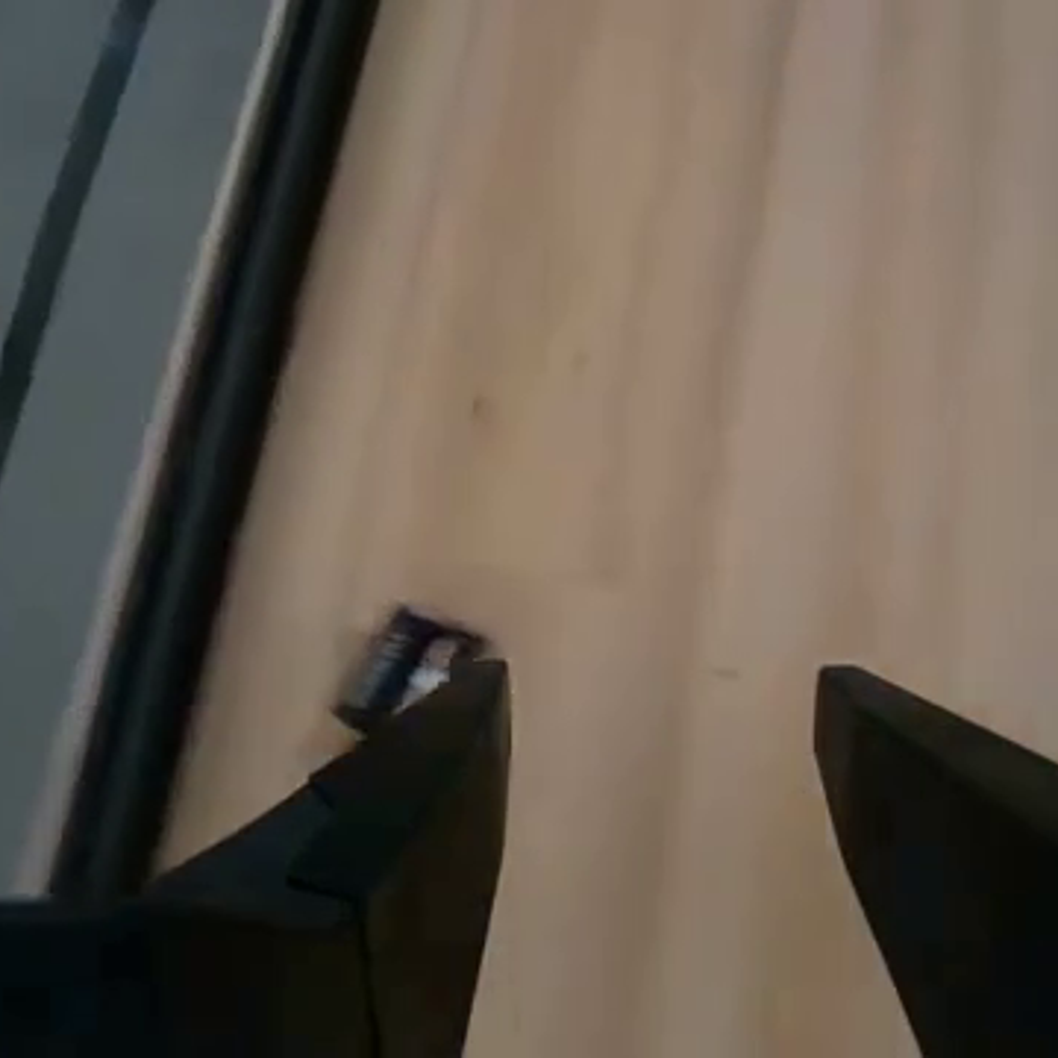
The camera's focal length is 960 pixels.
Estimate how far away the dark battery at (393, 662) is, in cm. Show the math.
True size ≈ 3.9 cm
Edge pixels: (335, 703), (453, 621)
Size in the image = √((453 − 335)² + (703 − 621)²) = 144 px
Distance from the camera = focal length × true size ÷ size in the image = 960 × 3.9 ÷ 144 = 26.0 cm
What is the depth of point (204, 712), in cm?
25.8
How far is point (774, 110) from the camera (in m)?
0.259
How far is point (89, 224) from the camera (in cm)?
146.6
